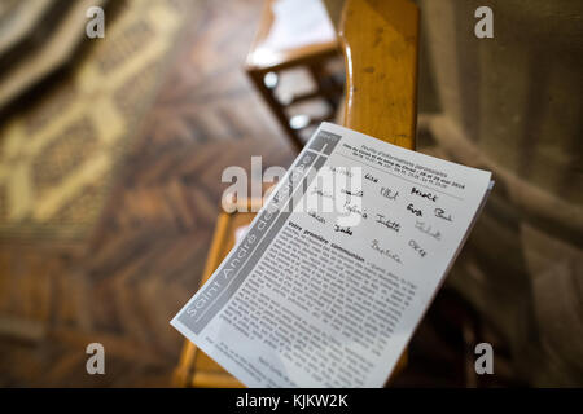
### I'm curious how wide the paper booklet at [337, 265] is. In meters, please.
Width-wise, the paper booklet at [337, 265] comes in at 0.135 m.

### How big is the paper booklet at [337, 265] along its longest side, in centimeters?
The longest measurement of the paper booklet at [337, 265] is around 20.5 cm.

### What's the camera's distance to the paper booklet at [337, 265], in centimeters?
The estimated depth of the paper booklet at [337, 265] from the camera is 30.8 cm.

